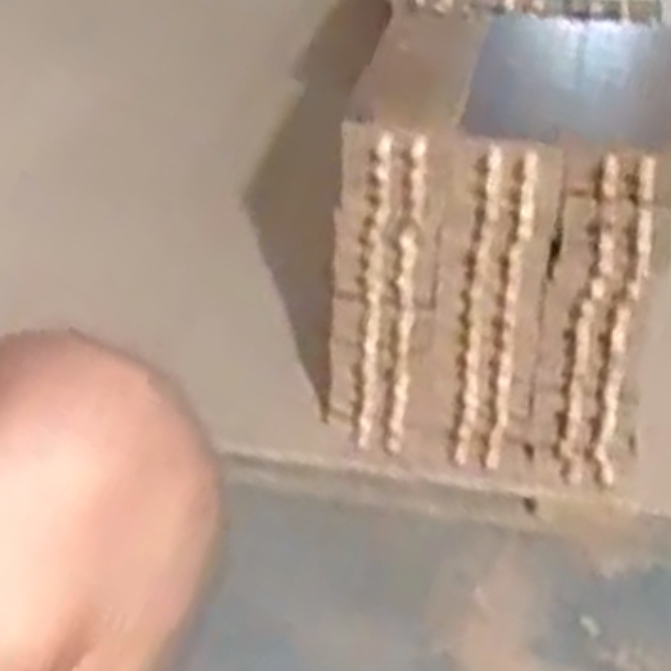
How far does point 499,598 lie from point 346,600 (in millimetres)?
112

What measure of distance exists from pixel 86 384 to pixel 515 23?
22.88 inches

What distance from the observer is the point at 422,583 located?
103.2cm

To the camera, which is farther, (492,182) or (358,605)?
(358,605)

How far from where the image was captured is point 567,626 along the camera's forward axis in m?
1.009

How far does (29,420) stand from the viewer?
0.480m

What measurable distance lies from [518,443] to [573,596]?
0.176 metres

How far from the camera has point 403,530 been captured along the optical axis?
1.065 m

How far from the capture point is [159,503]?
502 millimetres

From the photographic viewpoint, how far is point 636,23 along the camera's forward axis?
0.942m

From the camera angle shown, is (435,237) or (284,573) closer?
(435,237)

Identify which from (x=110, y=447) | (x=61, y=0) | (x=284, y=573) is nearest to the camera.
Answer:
(x=110, y=447)

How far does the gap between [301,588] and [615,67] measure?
1.432ft

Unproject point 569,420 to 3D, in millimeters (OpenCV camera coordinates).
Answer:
(151, 53, 889)

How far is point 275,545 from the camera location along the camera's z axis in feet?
3.411

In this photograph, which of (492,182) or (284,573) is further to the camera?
(284,573)

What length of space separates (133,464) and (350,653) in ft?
1.719

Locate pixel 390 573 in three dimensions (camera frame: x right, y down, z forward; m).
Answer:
(0.040, 0.175, 1.038)

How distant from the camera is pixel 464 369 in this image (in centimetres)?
88.8

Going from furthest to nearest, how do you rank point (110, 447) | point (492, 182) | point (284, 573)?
point (284, 573), point (492, 182), point (110, 447)

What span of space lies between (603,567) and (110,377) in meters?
0.643

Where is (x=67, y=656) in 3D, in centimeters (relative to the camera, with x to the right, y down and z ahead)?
(-9.6, 11.4, 50.2)

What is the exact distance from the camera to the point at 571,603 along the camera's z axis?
102.2 centimetres
